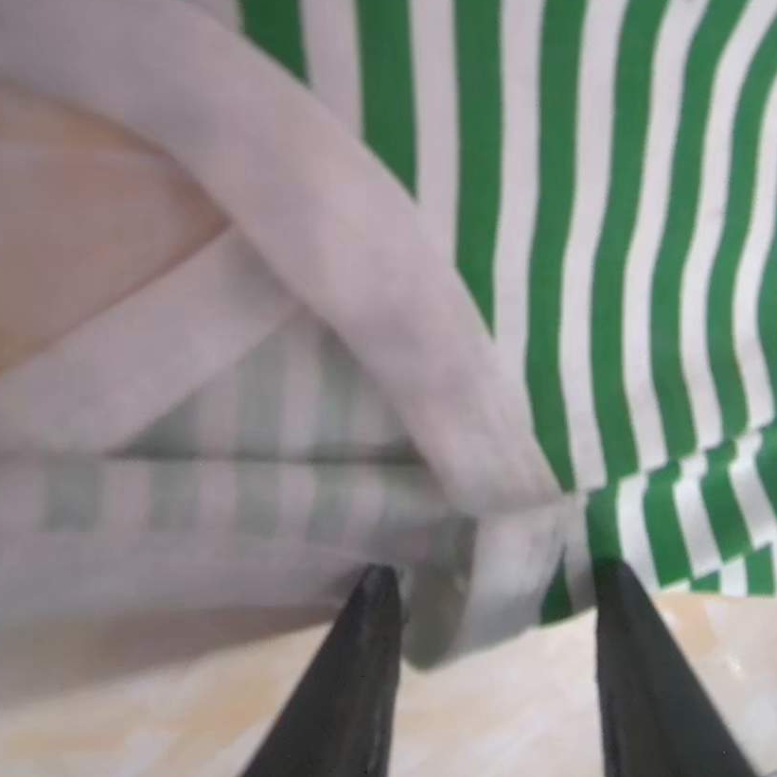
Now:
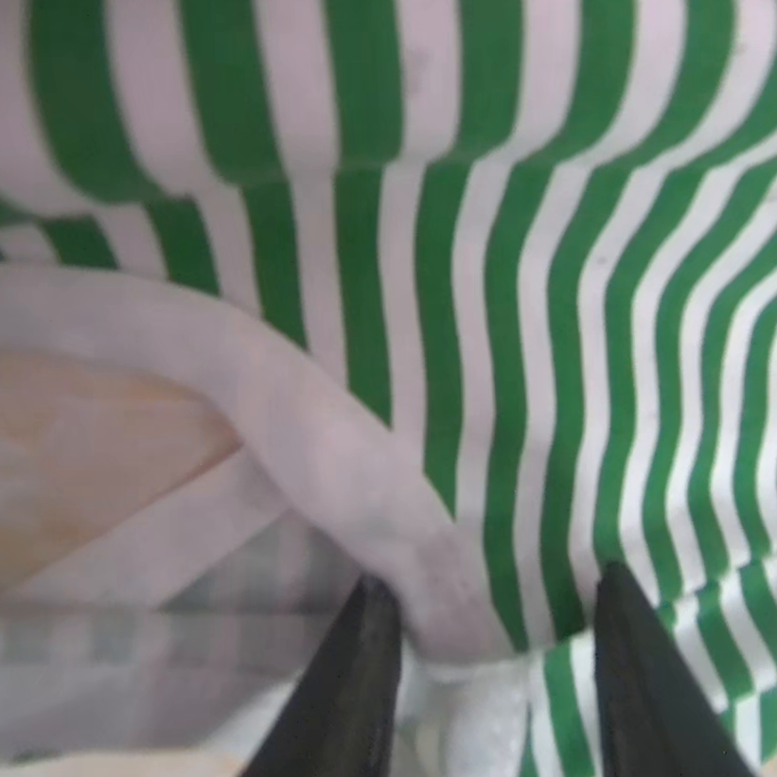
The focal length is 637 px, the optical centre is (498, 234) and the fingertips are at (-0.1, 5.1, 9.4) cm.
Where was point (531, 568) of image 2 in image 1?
[580, 397]
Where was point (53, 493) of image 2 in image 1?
out of view
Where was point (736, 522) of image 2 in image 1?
out of view
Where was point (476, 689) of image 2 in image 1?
[510, 534]
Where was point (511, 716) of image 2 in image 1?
[544, 564]
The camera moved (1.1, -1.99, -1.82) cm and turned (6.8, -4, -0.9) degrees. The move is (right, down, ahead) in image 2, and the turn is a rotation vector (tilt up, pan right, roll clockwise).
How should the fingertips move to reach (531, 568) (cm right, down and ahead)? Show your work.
Match in image 1: (580, 397)
Lens distortion: small, but non-square pixels can throw off triangulation
Depth by eye ≈ 10.1 cm
Right of the camera ≈ 0.5 cm
Down from the camera ≈ 5.0 cm
From the fingertips = (right, down, depth) − fingertips = (0.5, 5.0, 10.1) − (-0.1, 5.1, 9.4) = (0.6, -0.1, 0.7) cm
Between the fingers? maybe
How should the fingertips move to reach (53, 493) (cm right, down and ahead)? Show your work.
Match in image 1: out of view, so can't triangulate
Depth by eye ≈ 7.8 cm
Right of the camera ≈ -5.4 cm
Down from the camera ≈ 3.0 cm
From the fingertips = (right, down, depth) − fingertips = (-5.4, 3.0, 7.8) − (-0.1, 5.1, 9.4) = (-5.3, -2.1, -1.6) cm
Between the fingers? no
